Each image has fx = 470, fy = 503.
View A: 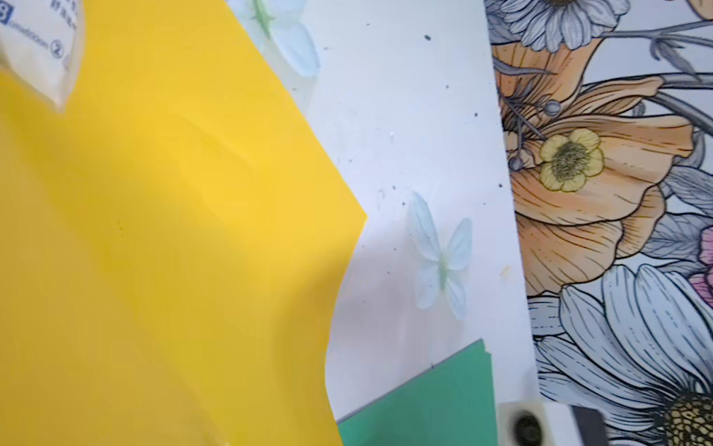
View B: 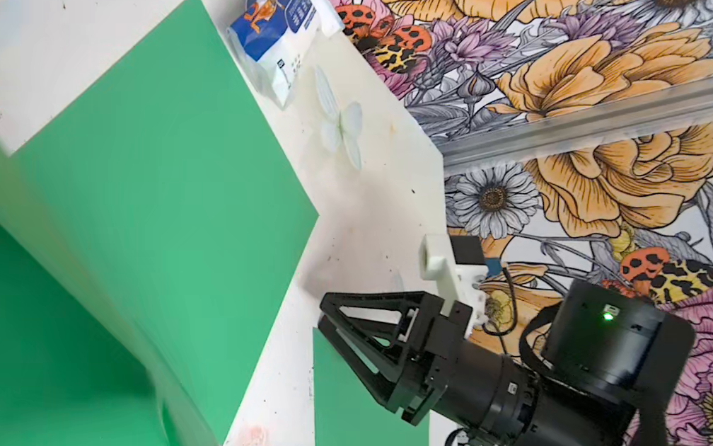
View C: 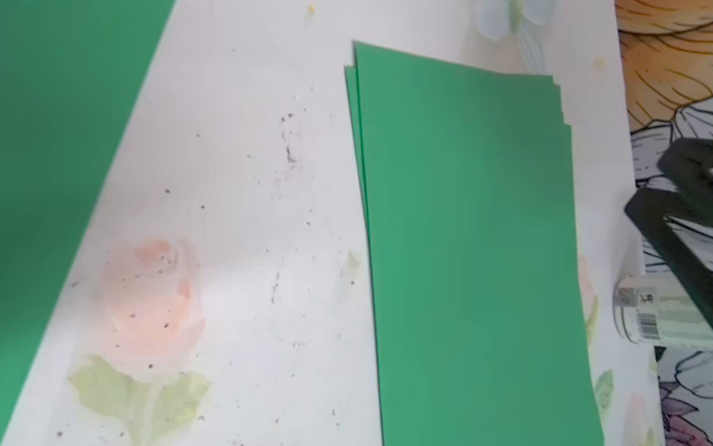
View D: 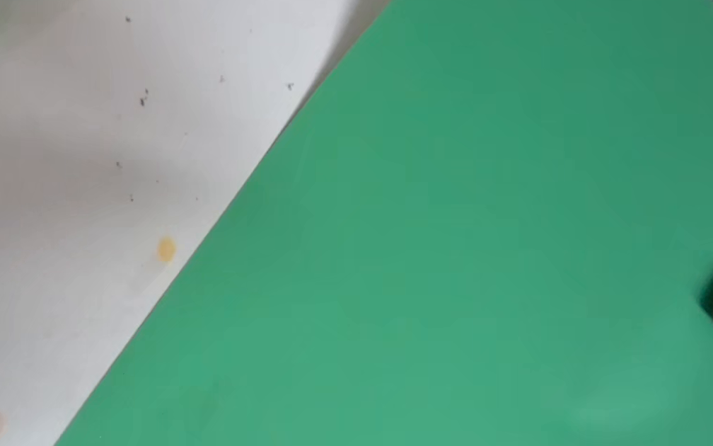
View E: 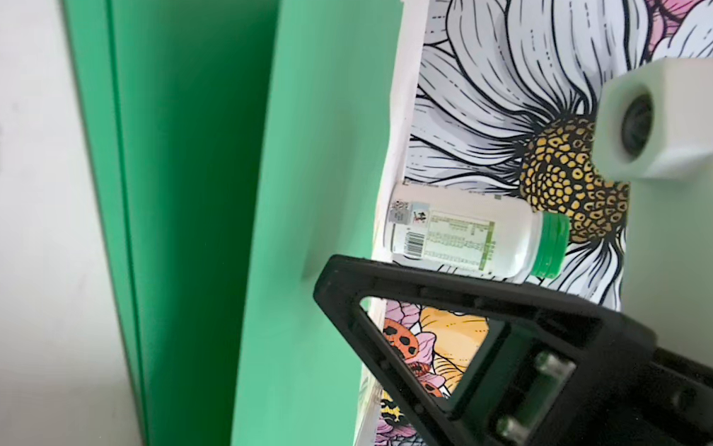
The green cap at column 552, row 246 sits 340 mm from the camera.
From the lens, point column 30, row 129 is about 47 mm away.
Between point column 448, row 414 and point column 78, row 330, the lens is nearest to point column 78, row 330.
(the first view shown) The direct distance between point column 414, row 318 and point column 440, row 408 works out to 71 mm.
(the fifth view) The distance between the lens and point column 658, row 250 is 181 mm.
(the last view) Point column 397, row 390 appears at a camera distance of 161 mm.
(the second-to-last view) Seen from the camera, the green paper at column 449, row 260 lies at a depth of 174 mm.
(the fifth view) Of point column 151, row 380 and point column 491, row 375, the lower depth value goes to point column 151, row 380.
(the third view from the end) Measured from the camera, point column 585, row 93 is 431 mm away.
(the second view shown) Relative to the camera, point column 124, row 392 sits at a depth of 232 mm.
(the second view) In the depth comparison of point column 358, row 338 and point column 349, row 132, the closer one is point column 358, row 338.
